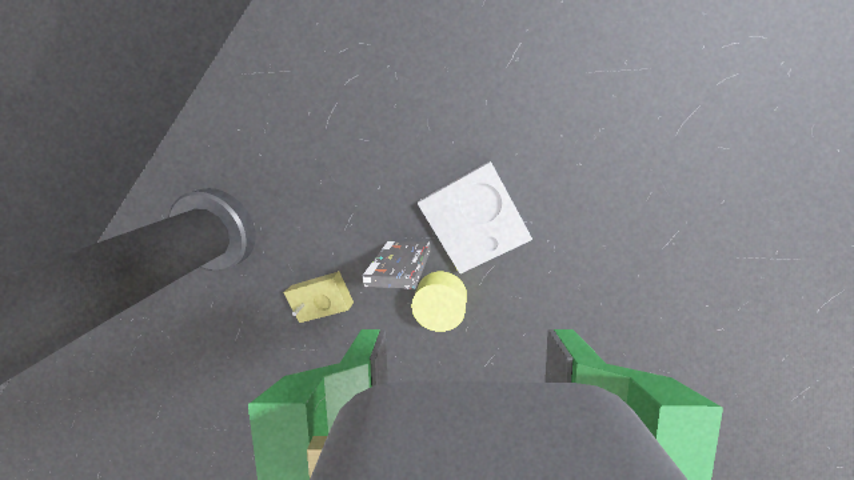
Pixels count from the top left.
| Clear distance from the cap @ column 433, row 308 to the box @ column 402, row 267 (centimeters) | 2.3 centimeters |
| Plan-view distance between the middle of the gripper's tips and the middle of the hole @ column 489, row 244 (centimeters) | 3.1 centimeters |
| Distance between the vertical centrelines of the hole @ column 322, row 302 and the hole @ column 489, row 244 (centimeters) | 19.2 centimeters |
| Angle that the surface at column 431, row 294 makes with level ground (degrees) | 1 deg |
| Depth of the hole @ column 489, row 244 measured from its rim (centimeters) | 0.6 centimeters |
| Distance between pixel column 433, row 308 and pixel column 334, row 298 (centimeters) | 11.0 centimeters |
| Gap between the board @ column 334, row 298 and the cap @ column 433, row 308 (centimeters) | 7.5 centimeters |
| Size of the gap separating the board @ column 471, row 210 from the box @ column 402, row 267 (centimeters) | 1.3 centimeters |
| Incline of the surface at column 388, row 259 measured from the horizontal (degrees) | 90 deg |
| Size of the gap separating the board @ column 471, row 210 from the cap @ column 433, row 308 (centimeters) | 0.9 centimeters |
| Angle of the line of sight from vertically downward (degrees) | 22 deg |
